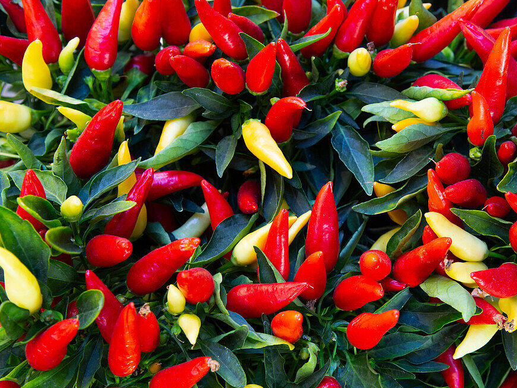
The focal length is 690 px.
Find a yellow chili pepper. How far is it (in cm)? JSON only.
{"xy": [18, 279], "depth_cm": 26.9}
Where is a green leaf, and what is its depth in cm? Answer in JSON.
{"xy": [450, 294], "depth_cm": 30.4}
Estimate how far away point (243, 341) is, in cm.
29.2
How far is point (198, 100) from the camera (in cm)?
33.2
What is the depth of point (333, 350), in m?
0.315
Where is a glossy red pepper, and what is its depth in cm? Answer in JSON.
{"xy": [324, 227], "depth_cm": 31.7}
